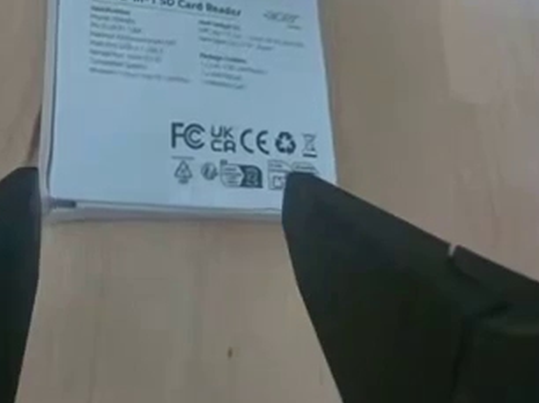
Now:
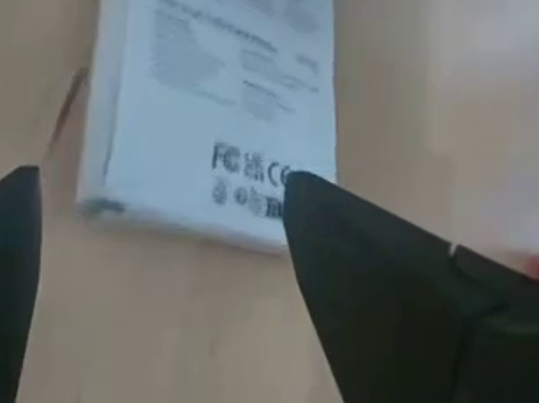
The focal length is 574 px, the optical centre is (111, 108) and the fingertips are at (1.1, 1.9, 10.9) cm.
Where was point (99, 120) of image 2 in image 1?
[46, 127]
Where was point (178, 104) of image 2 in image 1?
[129, 93]
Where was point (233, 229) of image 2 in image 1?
[204, 206]
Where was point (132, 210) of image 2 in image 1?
[84, 203]
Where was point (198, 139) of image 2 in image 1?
[152, 123]
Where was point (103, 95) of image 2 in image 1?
[50, 102]
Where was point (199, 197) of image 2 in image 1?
[160, 180]
